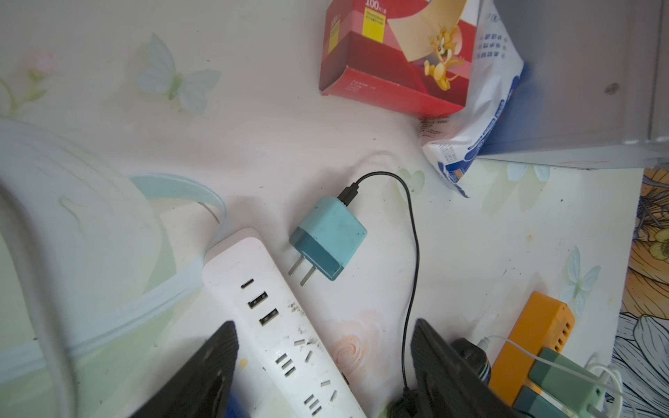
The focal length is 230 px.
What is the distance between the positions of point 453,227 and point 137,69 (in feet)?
0.940

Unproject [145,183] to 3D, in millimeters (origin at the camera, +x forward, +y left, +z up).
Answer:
(145, 112, 11)

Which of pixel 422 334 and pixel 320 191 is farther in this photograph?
pixel 320 191

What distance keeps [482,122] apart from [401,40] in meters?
0.083

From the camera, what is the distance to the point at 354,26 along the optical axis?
0.461 feet

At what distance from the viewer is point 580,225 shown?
34.6cm

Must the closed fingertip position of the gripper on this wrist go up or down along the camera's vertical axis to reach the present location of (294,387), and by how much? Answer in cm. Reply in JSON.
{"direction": "down", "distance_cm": 7.4}

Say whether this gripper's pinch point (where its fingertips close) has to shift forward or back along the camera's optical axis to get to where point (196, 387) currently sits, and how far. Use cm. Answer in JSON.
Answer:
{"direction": "back", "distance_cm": 2.9}

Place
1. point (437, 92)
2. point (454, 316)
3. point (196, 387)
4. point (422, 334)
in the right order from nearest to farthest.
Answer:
1. point (196, 387)
2. point (422, 334)
3. point (437, 92)
4. point (454, 316)

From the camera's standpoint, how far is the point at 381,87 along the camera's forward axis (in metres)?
0.160

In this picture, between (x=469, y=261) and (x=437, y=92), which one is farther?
(x=469, y=261)

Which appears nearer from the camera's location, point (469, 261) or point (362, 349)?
point (362, 349)

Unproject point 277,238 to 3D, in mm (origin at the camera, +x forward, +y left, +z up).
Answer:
(179, 38, -25)

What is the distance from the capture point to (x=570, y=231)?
13.27 inches

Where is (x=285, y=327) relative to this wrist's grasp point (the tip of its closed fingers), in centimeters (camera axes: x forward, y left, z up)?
(6.5, 2.9, -3.0)

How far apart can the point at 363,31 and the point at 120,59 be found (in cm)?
14.4

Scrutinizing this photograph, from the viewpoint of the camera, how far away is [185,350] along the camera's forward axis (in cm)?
16.2

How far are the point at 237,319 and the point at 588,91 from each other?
0.262m

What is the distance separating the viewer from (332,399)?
0.180 m

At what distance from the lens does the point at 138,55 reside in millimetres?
138

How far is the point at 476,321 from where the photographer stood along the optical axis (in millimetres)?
276

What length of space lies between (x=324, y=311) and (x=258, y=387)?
0.073 metres

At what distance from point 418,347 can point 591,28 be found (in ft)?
0.696

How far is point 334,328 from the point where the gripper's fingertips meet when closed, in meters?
0.122

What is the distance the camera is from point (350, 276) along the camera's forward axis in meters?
0.206

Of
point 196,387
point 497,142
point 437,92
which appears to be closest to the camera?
point 196,387

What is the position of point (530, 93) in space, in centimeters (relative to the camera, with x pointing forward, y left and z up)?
(17.6, -15.4, 7.7)
